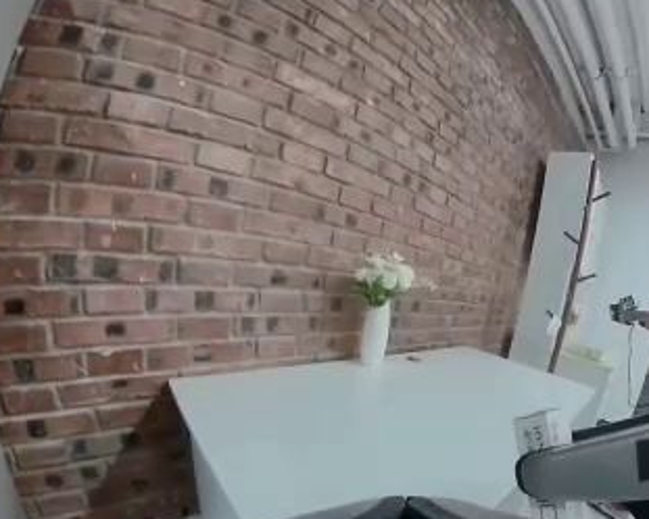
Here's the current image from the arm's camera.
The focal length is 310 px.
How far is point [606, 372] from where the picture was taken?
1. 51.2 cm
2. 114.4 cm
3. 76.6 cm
2.
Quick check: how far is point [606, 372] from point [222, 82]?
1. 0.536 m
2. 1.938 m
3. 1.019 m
2.
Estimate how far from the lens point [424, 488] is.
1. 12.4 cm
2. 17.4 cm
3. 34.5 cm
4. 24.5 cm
3.
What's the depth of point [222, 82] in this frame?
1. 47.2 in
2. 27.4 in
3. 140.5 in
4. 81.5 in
2.
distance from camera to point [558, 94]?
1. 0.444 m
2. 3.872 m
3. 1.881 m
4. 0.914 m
3.
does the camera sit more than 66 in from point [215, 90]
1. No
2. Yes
1.
